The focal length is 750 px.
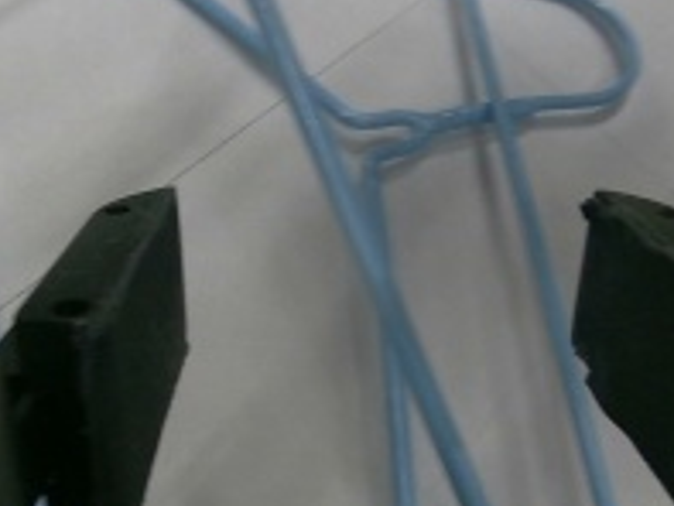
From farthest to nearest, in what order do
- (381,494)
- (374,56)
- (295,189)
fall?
1. (374,56)
2. (295,189)
3. (381,494)

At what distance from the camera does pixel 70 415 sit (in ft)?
0.25

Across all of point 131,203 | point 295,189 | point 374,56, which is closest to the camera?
point 131,203

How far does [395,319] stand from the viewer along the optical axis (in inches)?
6.88

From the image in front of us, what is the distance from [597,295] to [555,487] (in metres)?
0.07

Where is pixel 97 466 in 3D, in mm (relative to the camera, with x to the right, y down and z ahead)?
(-26, 23, 79)

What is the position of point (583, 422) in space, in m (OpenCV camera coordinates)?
(0.058, 0.040, 0.173)

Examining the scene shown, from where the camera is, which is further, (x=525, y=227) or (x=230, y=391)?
(x=525, y=227)

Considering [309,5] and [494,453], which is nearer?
[494,453]

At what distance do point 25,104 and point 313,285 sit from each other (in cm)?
8.1

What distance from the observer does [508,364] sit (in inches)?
6.94

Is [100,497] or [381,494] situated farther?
[381,494]

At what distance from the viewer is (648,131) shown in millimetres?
220

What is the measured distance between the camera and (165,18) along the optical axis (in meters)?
0.20

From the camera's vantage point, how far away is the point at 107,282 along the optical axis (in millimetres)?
83

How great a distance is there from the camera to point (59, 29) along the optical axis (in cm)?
19.2

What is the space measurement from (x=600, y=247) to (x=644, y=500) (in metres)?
0.09

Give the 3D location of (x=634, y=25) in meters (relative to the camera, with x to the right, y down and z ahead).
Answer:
(0.094, -0.071, 0.239)

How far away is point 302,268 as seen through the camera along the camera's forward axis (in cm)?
17.6

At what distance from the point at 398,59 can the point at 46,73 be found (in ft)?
0.30

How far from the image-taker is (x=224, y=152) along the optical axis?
0.19 meters

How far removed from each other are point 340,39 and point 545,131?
6.3 cm
